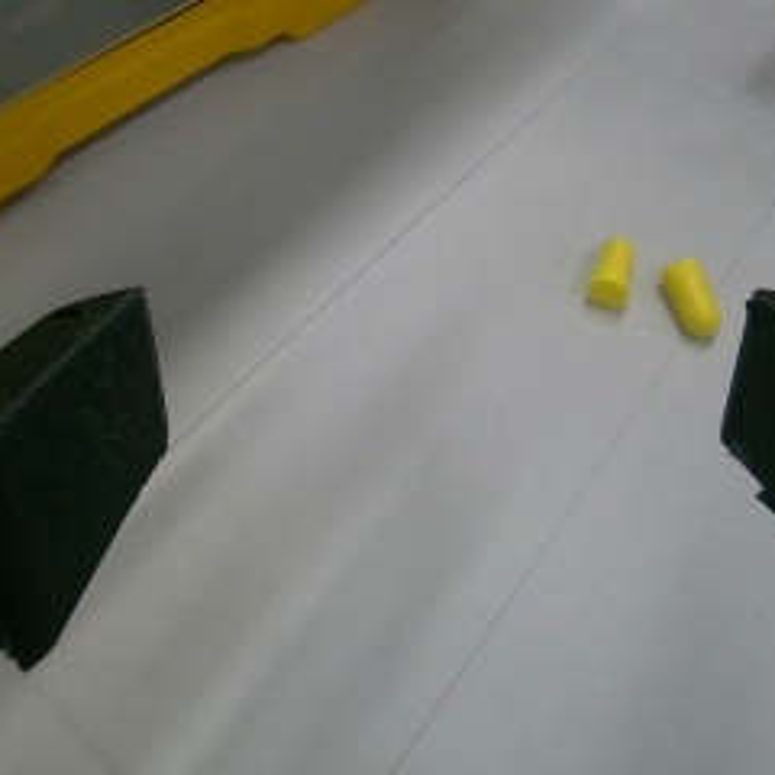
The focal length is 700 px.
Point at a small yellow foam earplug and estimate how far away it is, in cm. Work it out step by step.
Position in the image: (689, 292)
Edges: (676, 262), (708, 336)
Size in the image = sqrt((708 - 676)^2 + (336 - 262)^2) = 81 px
Physical size ≈ 2.5 cm
Depth = focal length * physical size / size in the image = 700 * 2.5 / 81 = 21.6 cm
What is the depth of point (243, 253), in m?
0.217
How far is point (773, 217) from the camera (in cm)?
25.0
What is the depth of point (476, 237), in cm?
23.1
